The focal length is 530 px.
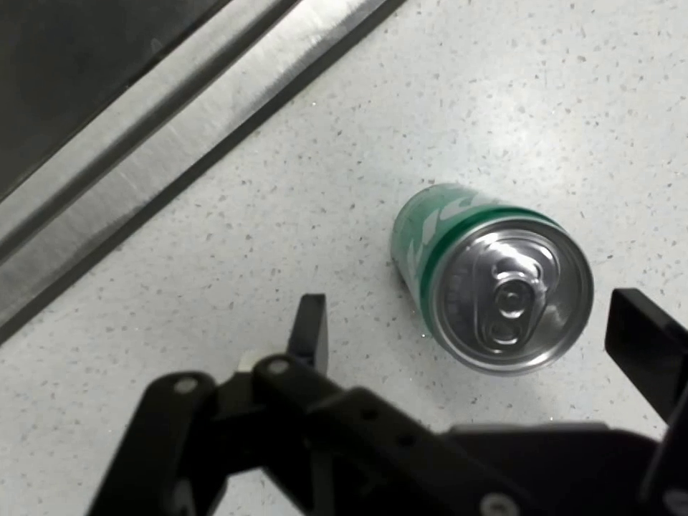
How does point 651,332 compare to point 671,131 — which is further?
point 671,131

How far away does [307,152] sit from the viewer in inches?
10.46

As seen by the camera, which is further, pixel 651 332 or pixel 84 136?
pixel 84 136

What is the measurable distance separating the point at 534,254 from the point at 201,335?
7.13 inches

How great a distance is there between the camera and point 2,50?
1.193ft

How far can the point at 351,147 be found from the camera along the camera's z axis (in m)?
0.267

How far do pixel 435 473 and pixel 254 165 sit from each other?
0.212 metres

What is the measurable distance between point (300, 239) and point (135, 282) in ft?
0.286

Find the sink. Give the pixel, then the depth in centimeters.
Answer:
(156, 153), 25.2 centimeters

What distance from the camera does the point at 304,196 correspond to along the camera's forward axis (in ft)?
0.888

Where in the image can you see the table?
[263, 251]

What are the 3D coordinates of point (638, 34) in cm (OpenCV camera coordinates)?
(15.3, -11.6, 26.6)

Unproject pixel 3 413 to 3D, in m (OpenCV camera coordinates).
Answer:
(-0.179, 0.082, 0.286)

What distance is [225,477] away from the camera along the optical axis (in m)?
0.118

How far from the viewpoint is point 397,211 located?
0.903ft

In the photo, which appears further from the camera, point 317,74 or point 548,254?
point 317,74

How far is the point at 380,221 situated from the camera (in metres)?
0.276

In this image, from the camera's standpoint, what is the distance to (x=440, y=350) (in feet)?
0.966

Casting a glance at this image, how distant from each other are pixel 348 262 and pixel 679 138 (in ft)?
0.630
